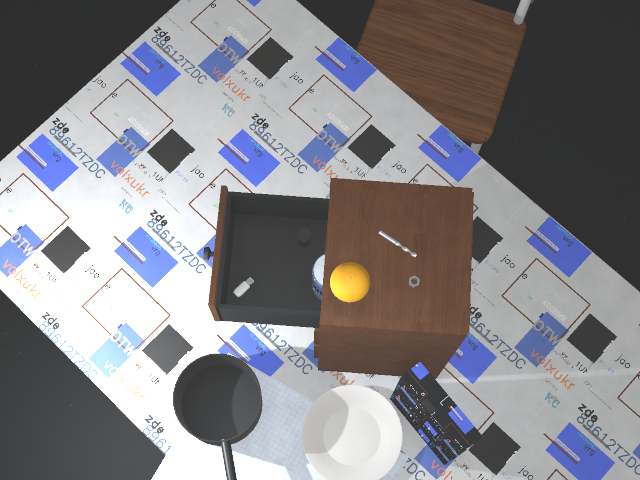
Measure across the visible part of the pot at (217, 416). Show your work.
Actual size ≈ 19.2 cm
Edges: (195, 436), (258, 383)
Apparent size = √((258 − 195)² + (436 − 383)²) = 82 px
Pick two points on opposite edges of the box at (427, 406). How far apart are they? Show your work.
Actual size ≈ 19.5 cm
Edges: (402, 377), (464, 451)
Apparent size = √((464 − 402)² + (451 − 377)²) = 97 px
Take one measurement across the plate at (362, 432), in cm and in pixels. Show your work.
Actual size ≈ 23.0 cm
Edges: (302, 432), (401, 432)
Apparent size = 401 − 302 = 99 px
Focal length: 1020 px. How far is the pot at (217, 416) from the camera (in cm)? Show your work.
Distance = focal length × actual size / apparent size = 1020 × 19.2 / 82 = 238.8 cm
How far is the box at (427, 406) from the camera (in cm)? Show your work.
Distance = focal length × actual size / apparent size = 1020 × 19.5 / 97 = 205.1 cm
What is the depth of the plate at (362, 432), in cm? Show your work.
Distance = focal length × actual size / apparent size = 1020 × 23.0 / 99 = 237.0 cm
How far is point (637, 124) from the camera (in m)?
3.35
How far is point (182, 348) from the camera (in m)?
2.44
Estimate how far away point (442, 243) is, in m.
1.99
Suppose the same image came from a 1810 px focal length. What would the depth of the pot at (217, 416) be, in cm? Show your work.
Distance = focal length × actual size / apparent size = 1810 × 19.2 / 82 = 423.8 cm
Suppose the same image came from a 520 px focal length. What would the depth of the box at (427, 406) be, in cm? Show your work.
Distance = focal length × actual size / apparent size = 520 × 19.5 / 97 = 104.5 cm
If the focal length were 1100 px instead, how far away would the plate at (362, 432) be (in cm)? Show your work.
Distance = focal length × actual size / apparent size = 1100 × 23.0 / 99 = 255.6 cm
